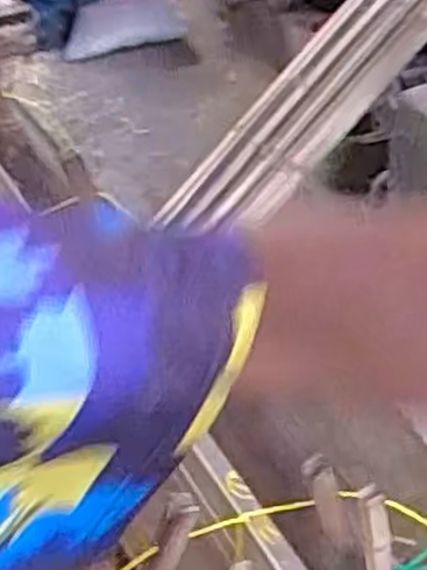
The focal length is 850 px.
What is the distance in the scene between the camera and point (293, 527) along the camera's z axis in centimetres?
52.0

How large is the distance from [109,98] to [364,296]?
97.6 cm

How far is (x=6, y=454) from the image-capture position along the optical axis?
0.219 meters

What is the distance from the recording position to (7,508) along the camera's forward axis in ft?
0.786

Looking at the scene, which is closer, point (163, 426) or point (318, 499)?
point (163, 426)

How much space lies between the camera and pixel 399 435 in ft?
4.188

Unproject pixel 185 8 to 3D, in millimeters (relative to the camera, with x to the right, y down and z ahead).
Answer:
(-83, -869, 2827)

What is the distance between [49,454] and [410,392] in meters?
1.213

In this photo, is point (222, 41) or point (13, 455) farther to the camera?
point (222, 41)

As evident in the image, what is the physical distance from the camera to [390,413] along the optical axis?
1.329m

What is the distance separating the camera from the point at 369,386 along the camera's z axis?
1.353 m

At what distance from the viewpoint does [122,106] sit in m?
2.320

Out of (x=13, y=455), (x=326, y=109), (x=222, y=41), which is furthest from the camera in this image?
(x=222, y=41)

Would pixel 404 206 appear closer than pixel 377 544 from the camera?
No

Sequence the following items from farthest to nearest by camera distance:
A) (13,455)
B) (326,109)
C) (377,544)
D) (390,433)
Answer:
(326,109), (390,433), (377,544), (13,455)

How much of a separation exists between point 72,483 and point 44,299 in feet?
0.230

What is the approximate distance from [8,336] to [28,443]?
30 mm

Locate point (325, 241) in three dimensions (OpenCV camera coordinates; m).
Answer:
(0.232, -0.089, 1.763)

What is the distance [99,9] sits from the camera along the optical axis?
97.88 inches

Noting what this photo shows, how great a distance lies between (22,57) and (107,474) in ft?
7.789

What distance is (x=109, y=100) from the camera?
7.736 ft

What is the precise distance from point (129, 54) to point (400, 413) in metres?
1.607

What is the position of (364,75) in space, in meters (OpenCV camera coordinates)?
(0.329, -0.450, 1.872)
